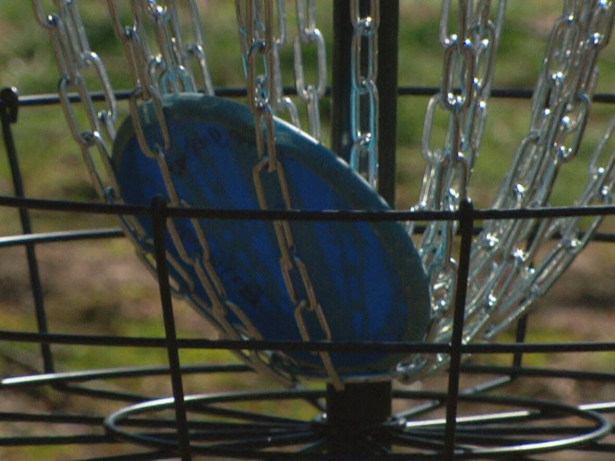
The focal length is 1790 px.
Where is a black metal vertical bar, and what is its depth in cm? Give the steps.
Location: (520, 339)
Endpoints: (512, 376), (525, 314)
Apparent size = √((525 − 512)² + (376 − 314)²) = 63 px
Physical size ≈ 4.7 cm
Distance = focal length × physical size ÷ apparent size = 1790 × 4.7 ÷ 63 = 133.5 cm
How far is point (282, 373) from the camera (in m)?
1.04
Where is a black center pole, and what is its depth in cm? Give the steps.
Location: (356, 415)
Endpoints: (338, 453), (374, 382)
Apparent size = √((374 − 338)² + (453 − 382)²) = 80 px
Physical size ≈ 5.0 cm
Distance = focal length × physical size ÷ apparent size = 1790 × 5.0 ÷ 80 = 111.9 cm
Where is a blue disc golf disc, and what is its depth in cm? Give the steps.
Location: (250, 251)
Endpoints: (125, 120), (422, 339)
Apparent size = √((422 − 125)² + (339 − 120)²) = 369 px
Physical size ≈ 20.6 cm
Distance = focal length × physical size ÷ apparent size = 1790 × 20.6 ÷ 369 = 99.9 cm
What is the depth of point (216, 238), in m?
1.03
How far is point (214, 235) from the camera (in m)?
1.03
